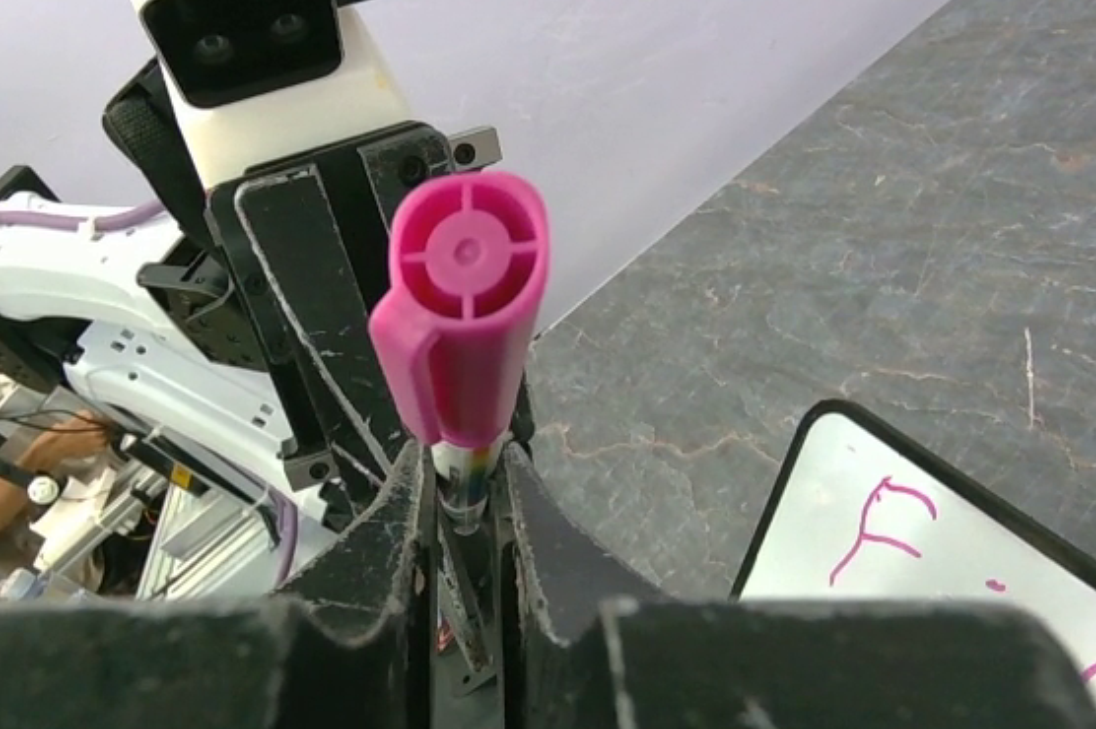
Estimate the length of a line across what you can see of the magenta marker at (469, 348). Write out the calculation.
True size ≈ 1.8 cm
Edge pixels: (372, 324), (523, 362)
Apparent size = √((523 - 372)² + (362 - 324)²) = 156 px
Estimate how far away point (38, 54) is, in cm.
63.3
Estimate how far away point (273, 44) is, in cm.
18.5
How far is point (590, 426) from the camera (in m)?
0.630
